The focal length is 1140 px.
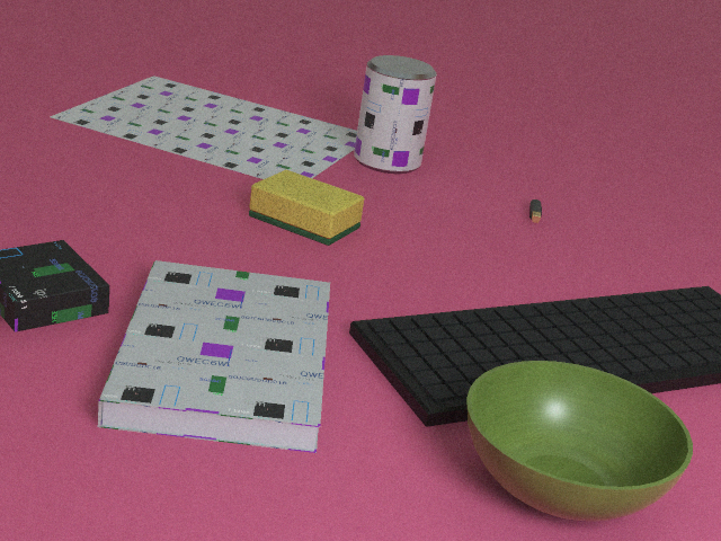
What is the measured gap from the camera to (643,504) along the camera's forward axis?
682 millimetres

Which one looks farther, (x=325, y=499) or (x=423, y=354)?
(x=423, y=354)

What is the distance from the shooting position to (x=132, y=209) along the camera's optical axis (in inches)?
41.20

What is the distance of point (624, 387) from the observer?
2.549 feet

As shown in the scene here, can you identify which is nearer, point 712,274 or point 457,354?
point 457,354

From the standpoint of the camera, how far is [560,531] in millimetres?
704

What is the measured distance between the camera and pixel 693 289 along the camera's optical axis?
1.02m

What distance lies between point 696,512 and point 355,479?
0.22 meters

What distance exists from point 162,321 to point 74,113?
19.82 inches

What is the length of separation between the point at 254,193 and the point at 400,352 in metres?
0.28

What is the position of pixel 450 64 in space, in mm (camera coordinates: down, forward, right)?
(-296, 1646, 129)

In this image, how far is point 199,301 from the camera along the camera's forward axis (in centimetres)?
86.2

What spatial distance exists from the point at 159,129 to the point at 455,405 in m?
0.59

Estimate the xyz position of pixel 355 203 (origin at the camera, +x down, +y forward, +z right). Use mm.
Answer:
(-62, 1050, -5)

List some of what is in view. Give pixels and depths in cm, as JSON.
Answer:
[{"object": "can", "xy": [394, 114], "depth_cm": 118.6}, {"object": "keyboard", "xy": [564, 330], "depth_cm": 90.9}, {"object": "box", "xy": [49, 286], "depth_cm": 84.1}, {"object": "bowl", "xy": [576, 438], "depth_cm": 78.2}]

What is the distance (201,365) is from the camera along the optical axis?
0.78 metres

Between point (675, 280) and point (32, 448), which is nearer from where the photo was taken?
point (32, 448)

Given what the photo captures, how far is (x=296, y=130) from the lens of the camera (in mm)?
1302
